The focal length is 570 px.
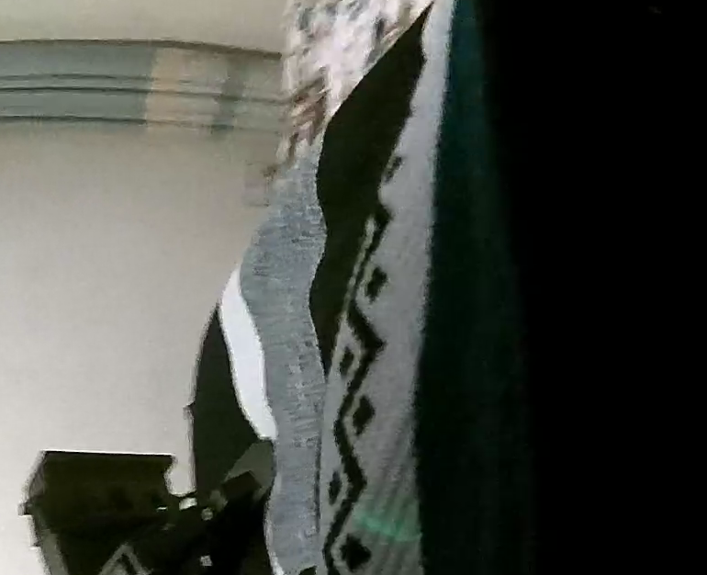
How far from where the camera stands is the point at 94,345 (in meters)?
1.80

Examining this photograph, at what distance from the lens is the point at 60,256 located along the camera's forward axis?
1.88m

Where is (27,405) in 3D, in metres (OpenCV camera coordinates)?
(-1.089, 0.335, 1.636)

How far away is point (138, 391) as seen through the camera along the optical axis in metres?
1.79

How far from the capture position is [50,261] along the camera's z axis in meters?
1.86

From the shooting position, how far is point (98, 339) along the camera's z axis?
181.2cm

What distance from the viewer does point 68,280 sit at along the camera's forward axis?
6.089 feet

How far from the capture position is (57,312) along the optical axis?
179.8cm

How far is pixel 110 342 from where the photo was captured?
1.82 m

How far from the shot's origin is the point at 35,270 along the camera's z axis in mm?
1831
